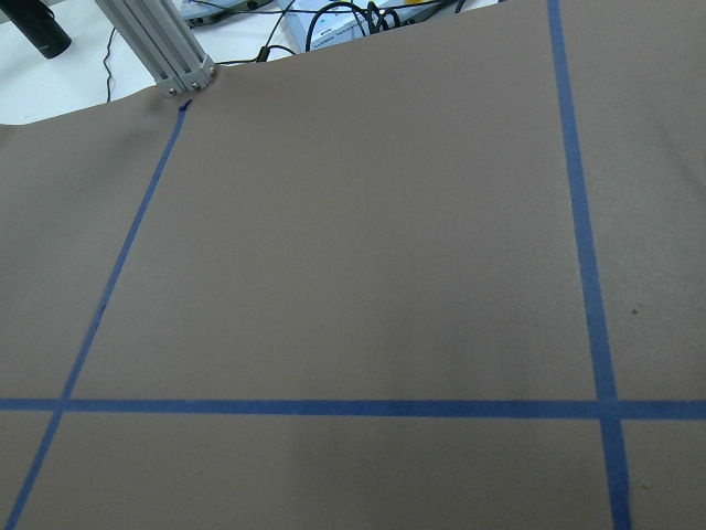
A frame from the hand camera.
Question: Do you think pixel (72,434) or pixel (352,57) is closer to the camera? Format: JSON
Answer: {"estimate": "pixel (72,434)"}

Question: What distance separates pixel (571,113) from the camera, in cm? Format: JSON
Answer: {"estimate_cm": 39.0}

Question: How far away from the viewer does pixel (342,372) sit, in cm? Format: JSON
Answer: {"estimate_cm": 33.6}

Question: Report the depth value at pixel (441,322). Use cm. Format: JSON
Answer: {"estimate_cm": 33.1}

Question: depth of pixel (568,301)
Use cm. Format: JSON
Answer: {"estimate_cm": 31.0}

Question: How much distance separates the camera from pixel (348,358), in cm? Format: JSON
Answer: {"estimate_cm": 34.1}

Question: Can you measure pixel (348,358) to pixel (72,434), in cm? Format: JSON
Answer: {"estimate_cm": 22.4}

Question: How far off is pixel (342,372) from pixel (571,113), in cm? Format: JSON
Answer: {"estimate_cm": 26.1}

